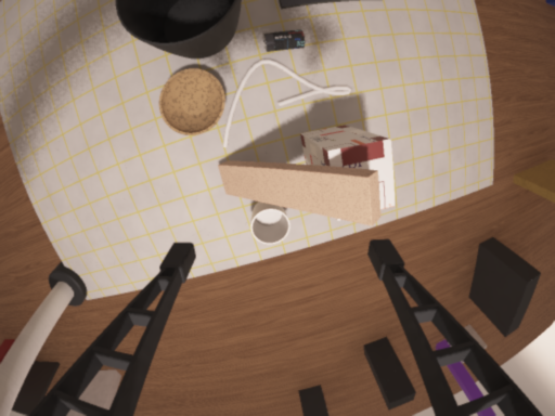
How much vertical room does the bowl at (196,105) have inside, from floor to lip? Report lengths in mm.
24mm.
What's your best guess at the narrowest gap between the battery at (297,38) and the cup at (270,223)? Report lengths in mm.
204mm.
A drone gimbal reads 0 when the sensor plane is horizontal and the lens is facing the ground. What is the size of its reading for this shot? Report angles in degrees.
23°.
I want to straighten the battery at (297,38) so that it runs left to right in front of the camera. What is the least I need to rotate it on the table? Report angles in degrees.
9°.
